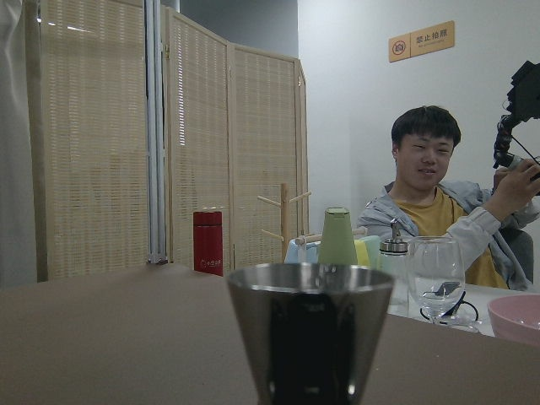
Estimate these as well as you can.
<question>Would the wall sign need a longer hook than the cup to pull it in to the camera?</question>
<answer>yes</answer>
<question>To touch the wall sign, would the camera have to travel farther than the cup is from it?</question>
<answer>yes</answer>
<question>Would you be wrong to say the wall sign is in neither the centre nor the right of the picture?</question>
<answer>yes</answer>
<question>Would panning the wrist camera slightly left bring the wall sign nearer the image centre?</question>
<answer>no</answer>
